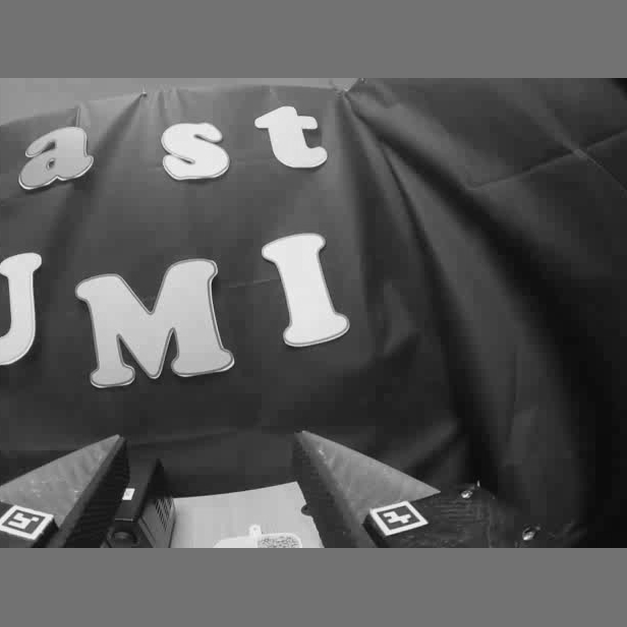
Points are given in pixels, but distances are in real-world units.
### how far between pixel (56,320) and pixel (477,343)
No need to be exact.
It comes to 1.03 meters.

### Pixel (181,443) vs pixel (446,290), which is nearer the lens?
Pixel (181,443) is the nearer one.

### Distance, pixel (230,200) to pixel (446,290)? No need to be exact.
0.62 meters or so.

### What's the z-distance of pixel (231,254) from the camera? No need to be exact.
0.75 meters, roughly.

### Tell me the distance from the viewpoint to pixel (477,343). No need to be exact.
About 0.77 meters from the camera.

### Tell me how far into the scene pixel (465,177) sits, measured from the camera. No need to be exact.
Its depth is about 0.69 meters.

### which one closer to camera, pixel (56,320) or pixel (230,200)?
Should be pixel (56,320).

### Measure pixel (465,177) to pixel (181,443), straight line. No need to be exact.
Around 0.99 meters, point to point.

